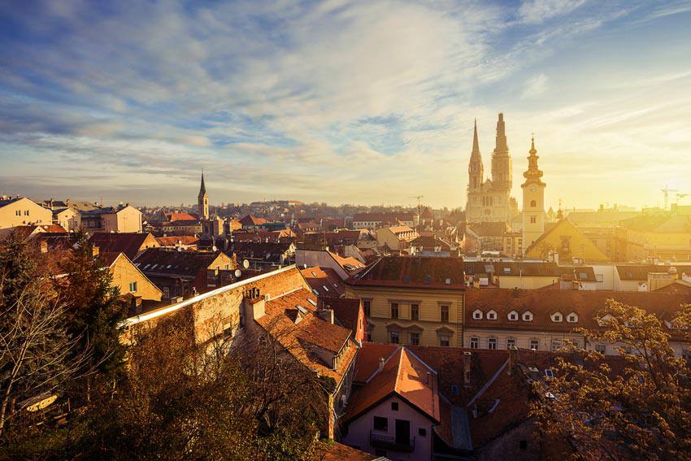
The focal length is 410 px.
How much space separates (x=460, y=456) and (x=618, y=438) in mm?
7191

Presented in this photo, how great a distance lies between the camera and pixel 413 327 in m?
33.4

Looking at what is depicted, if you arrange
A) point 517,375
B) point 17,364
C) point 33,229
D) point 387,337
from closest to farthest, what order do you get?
point 17,364 < point 517,375 < point 387,337 < point 33,229

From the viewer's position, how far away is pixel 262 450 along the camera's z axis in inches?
447

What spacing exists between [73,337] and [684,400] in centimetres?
2042

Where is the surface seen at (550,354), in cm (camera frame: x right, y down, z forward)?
(1164, 701, 2305)

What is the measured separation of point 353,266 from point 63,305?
36.0 meters

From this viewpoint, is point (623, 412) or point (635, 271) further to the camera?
point (635, 271)

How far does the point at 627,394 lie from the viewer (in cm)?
1309

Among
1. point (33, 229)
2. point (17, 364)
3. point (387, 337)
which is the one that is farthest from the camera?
point (33, 229)

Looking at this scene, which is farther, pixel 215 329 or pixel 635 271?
pixel 635 271

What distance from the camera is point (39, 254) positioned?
27156mm

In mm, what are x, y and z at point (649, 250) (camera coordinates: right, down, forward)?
(44636, 2861, 59594)

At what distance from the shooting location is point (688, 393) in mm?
12656

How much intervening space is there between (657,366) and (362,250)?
60960 millimetres

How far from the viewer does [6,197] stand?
74.3m

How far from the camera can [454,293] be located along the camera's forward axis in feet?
107

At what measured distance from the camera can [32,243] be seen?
3117 centimetres

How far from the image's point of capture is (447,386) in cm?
2355

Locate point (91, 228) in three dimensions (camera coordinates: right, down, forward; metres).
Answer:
(-49.53, -0.48, 79.25)

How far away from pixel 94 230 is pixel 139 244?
30862 mm

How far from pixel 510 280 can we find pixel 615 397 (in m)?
26.1
